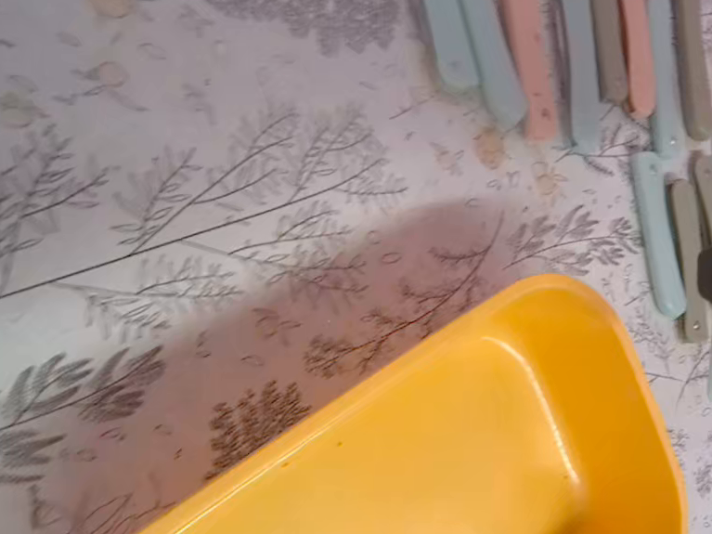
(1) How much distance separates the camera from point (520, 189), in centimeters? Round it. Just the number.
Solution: 33
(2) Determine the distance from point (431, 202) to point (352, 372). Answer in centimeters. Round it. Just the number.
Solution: 9
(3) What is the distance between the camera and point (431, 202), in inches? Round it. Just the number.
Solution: 12
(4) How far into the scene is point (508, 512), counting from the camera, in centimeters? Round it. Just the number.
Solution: 30
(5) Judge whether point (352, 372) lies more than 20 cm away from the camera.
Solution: yes
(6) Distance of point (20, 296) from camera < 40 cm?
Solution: yes
